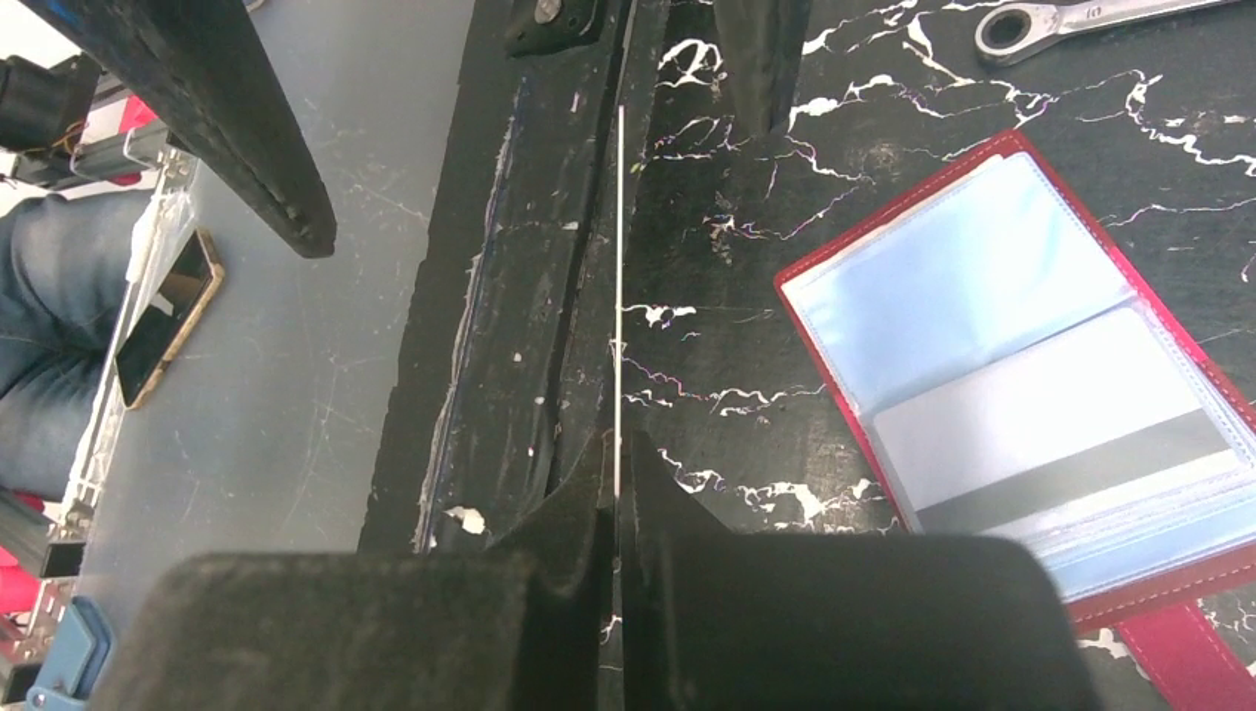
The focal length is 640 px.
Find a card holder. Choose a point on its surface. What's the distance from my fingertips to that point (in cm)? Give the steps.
Where the fingertips would meet: at (620, 444), depth ~ 14.9 cm
Card holder: at (1049, 418), depth ~ 20.4 cm
Ahead = object depth - fingertip depth = 20.4 - 14.9 = 5.5 cm
Right of the fingertips ~ 13.6 cm
Down from the fingertips ~ -0.1 cm
Distance = sqrt(ahead**2 + right**2 + down**2) = sqrt(5.5**2 + 13.6**2 + (-0.1)**2) = 14.7 cm
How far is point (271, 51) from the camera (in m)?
0.599
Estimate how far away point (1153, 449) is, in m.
0.189
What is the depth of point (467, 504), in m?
0.350
